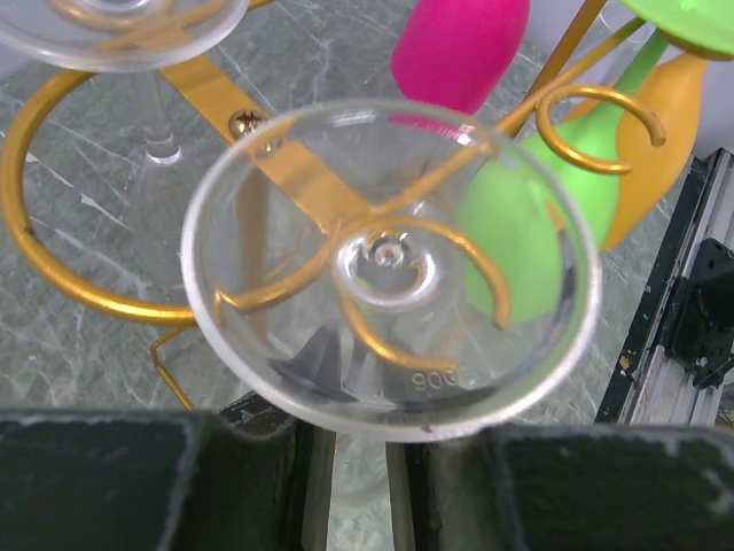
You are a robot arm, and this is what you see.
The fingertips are 27.8 cm off the table.
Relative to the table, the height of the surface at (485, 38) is 24.1 cm.
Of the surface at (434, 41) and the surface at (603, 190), the surface at (603, 190) is higher.
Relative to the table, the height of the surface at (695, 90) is 28.6 cm.
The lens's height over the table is 41.9 cm.
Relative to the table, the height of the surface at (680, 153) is 25.9 cm.
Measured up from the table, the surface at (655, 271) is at 0.0 cm.
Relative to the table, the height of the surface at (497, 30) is 24.7 cm.
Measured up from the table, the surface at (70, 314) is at 0.0 cm.
